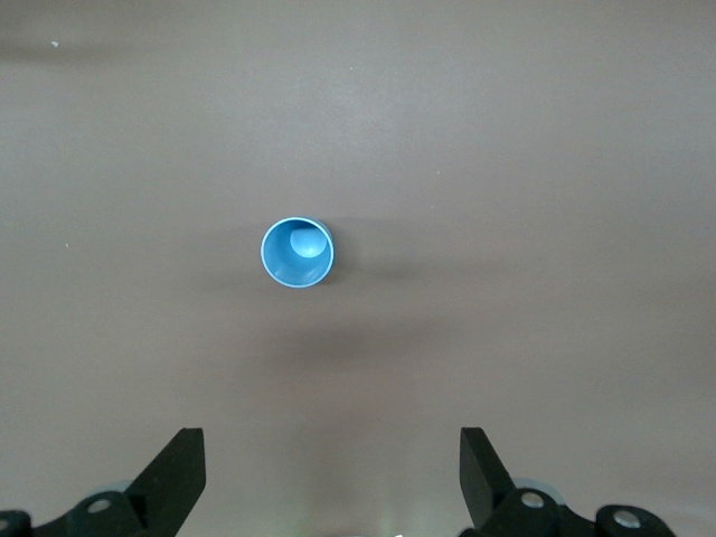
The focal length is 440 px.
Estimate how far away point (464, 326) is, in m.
0.597
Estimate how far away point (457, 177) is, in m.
0.551
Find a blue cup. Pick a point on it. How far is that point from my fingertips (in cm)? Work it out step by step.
Where the fingertips would meet: at (334, 437), depth: about 16.4 cm
Blue cup: at (297, 246), depth: about 57.0 cm
Ahead = object depth - fingertip depth = 57.0 - 16.4 = 40.6 cm
Right of the fingertips: about -7.4 cm
Down from the fingertips: about -9.7 cm
Straight-line distance = sqrt(ahead^2 + right^2 + down^2) = sqrt(40.6^2 + (-7.4)^2 + (-9.7)^2) = 42.4 cm
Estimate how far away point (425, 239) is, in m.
0.572
